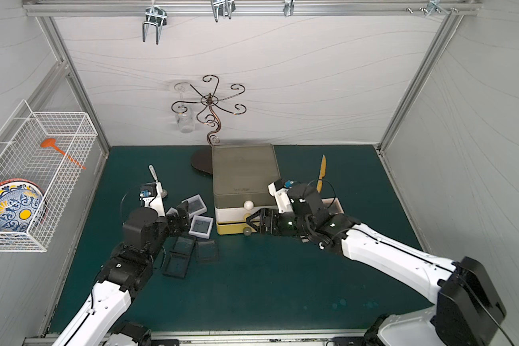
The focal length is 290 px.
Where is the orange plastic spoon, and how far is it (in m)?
(49, 142), 0.797 m
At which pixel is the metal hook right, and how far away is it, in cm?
(434, 4), 77.9 cm
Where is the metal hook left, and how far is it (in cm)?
(157, 16), 80.1 cm
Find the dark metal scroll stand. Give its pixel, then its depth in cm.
(207, 115), 86.0 cm
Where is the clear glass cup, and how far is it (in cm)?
(185, 125), 105.5 cm
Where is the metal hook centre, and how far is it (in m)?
(222, 3), 0.782 m
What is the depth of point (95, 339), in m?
0.474
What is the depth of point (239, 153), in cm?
93.4
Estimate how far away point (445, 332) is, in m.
0.457
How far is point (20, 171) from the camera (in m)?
0.727
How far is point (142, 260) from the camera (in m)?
0.593
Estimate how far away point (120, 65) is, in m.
0.974
